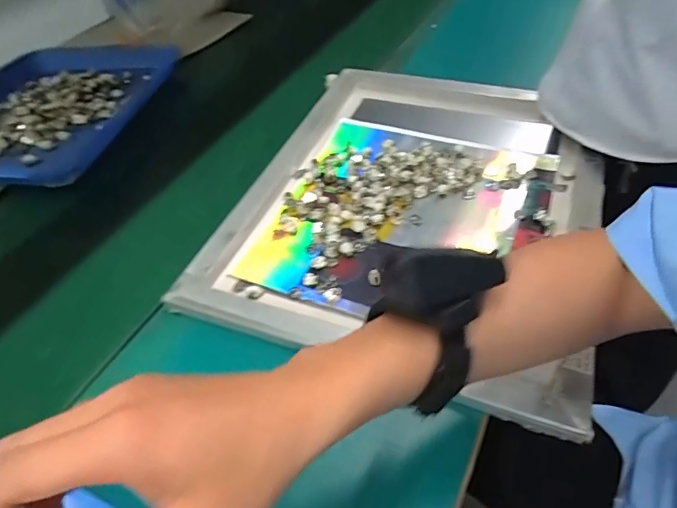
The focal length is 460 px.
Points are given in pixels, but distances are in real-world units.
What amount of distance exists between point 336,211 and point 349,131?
0.659 ft

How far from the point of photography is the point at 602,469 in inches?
19.20

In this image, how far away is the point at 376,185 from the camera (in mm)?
591

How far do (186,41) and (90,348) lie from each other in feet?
2.46

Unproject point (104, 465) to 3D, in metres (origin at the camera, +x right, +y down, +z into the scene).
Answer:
(-0.089, 0.081, 0.181)

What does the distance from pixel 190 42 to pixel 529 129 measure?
824 millimetres

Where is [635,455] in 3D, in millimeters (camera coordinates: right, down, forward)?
(316, 213, 480)

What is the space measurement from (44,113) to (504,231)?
737mm

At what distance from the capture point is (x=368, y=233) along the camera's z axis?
1.787 feet

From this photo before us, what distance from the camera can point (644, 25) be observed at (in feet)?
2.14

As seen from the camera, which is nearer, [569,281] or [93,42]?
[569,281]

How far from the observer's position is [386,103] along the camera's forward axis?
2.499 ft

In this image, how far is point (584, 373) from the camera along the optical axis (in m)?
0.40

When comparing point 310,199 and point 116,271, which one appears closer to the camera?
point 310,199

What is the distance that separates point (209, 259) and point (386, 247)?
20.3 centimetres

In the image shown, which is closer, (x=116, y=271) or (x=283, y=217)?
(x=283, y=217)

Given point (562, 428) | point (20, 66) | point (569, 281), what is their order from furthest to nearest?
point (20, 66) > point (562, 428) > point (569, 281)

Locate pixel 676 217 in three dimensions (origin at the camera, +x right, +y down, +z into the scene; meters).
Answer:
(0.200, -0.022, 0.268)

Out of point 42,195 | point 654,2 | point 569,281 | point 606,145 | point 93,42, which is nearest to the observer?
point 569,281

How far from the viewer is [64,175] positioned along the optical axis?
66.6 centimetres

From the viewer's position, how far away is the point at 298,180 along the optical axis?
2.108 ft

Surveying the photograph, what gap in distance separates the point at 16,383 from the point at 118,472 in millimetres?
651

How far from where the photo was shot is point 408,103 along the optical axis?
0.75 meters
